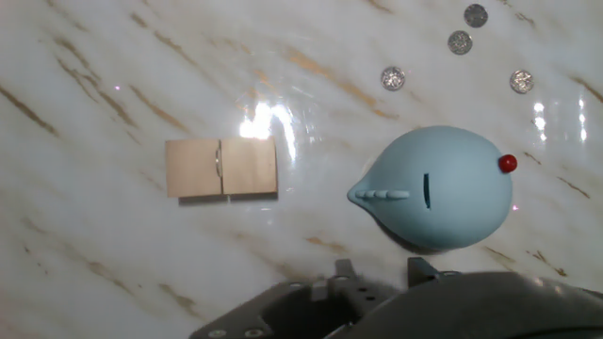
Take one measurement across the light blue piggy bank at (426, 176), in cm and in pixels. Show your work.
True size ≈ 11.2 cm
Endpoints: (388, 146), (494, 230)
Size in the image = sqrt((494 - 388)^2 + (230 - 146)^2) = 135 px
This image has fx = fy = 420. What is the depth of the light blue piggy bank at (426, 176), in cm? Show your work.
Distance = focal length * true size / size in the image = 420 * 11.2 / 135 = 34.8 cm
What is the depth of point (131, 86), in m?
0.421
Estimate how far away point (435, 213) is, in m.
0.327
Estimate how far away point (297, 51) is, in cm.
43.3
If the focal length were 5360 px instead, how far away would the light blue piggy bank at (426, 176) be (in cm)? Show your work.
Distance = focal length * true size / size in the image = 5360 * 11.2 / 135 = 444.7 cm
